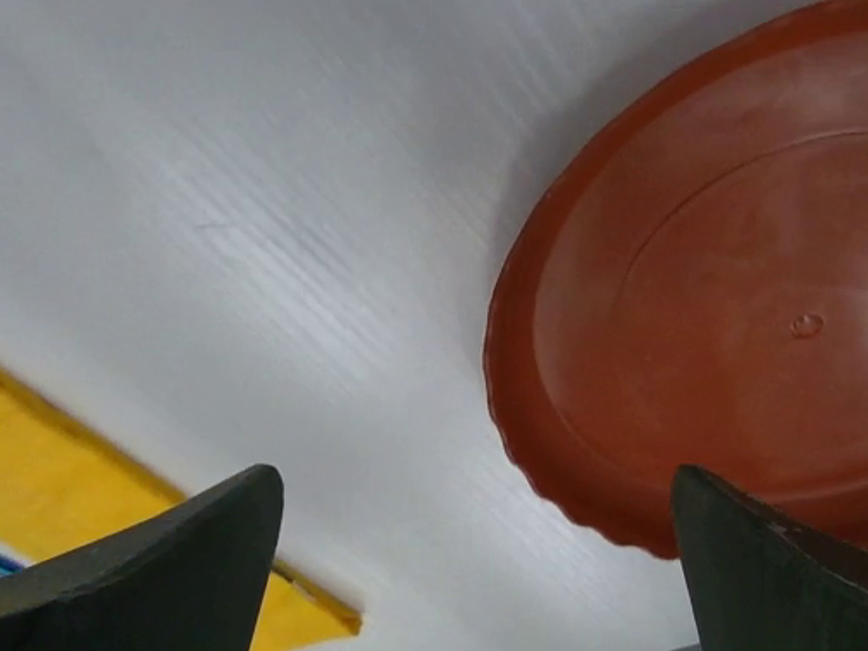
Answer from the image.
The left/right displacement of the yellow cloth at column 30, row 479 relative to the tool tip is 15.8 centimeters to the left.
Ignoring sideways offset, the yellow cloth at column 30, row 479 is ahead of the fingertips along the gripper's axis by 4.6 centimeters.
